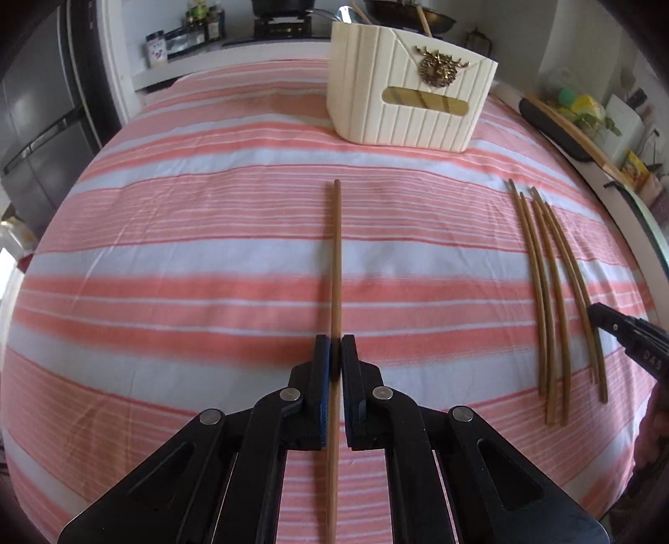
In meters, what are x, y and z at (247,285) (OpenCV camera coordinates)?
(-0.049, 0.005, 0.142)

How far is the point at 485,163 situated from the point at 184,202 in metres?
0.315

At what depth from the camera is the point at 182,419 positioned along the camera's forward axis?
0.099 meters

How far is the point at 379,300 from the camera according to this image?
14.4cm

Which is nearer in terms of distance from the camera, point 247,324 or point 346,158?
point 247,324

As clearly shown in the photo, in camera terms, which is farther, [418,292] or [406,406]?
[418,292]

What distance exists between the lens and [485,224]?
0.613 feet

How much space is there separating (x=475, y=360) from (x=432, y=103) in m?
0.226

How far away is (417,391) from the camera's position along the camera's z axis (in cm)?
11.7

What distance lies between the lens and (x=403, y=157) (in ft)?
0.740

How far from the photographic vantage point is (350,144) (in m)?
0.230

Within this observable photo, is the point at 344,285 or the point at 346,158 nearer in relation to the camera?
the point at 344,285

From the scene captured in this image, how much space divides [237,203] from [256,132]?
0.361 ft

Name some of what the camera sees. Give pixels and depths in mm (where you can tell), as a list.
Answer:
- cream utensil holder (407, 90): 183 mm
- fridge (37, 109)
- single wooden chopstick (335, 260): 154 mm
- spoon (346, 15)

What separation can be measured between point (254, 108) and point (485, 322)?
0.337 metres

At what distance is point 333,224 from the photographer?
17.1 centimetres

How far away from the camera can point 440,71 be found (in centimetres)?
16.2

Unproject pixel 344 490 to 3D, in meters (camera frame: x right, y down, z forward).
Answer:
(0.006, 0.098, 0.089)
